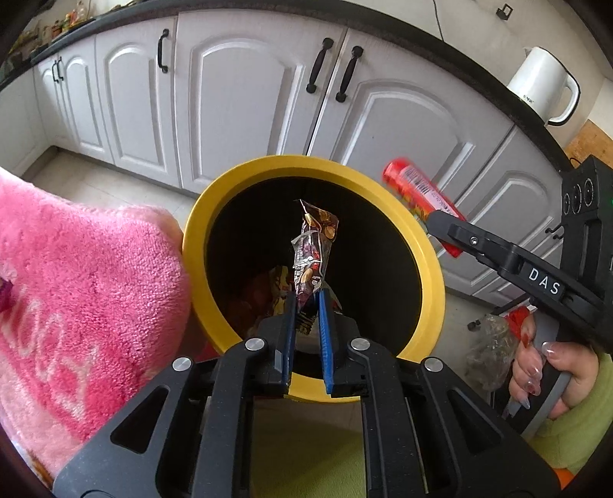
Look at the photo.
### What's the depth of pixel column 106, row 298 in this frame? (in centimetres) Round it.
I'd estimate 10 cm.

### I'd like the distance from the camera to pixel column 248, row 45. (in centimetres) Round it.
It's 35 cm away.

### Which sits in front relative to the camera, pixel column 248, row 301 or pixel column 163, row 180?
The closer one is pixel column 248, row 301.

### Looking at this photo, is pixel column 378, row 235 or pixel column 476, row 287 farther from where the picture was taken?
Pixel column 476, row 287 is the more distant one.

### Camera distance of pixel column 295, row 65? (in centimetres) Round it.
It's about 37 cm away.

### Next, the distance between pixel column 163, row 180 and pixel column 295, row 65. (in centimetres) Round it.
Roughly 64 cm in a straight line.

